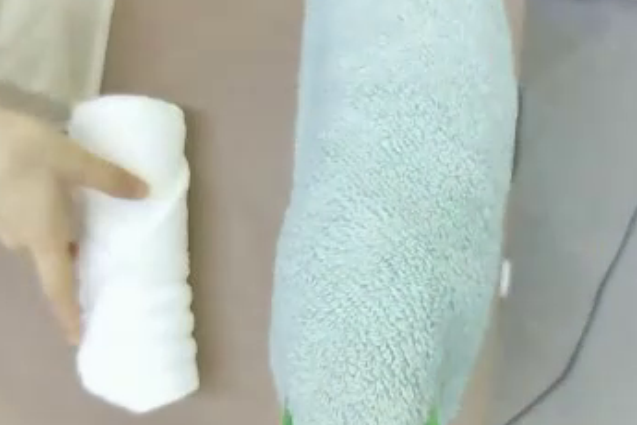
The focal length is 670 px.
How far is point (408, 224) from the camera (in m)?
0.13
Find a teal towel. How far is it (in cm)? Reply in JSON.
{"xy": [388, 255], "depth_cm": 13.1}
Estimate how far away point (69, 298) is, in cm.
42.1
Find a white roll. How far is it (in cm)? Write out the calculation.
Pixel: (137, 348)
Endpoints: (127, 96), (139, 413)
Span in pixels = sqrt((139 - 127)^2 + (413 - 96)^2) = 317 px
True span ≈ 21.6 cm
Depth = focal length * true span / span in pixels = 670 * 21.6 / 317 = 45.7 cm
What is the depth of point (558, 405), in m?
1.31
